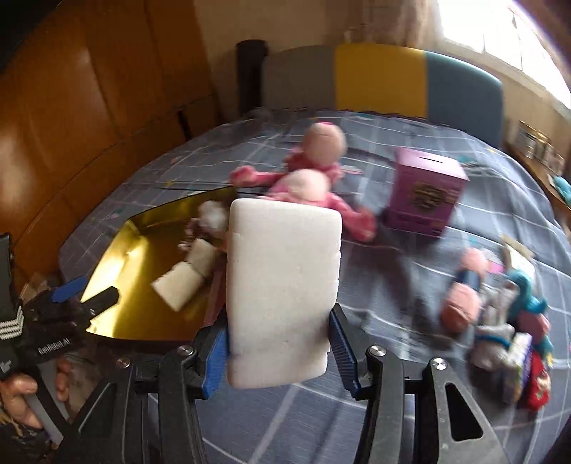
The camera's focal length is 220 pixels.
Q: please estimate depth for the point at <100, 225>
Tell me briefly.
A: About 52.4 centimeters.
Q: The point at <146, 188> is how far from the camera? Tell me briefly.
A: Around 59.5 centimeters.
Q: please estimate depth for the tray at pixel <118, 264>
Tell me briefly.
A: Around 35.7 centimeters.
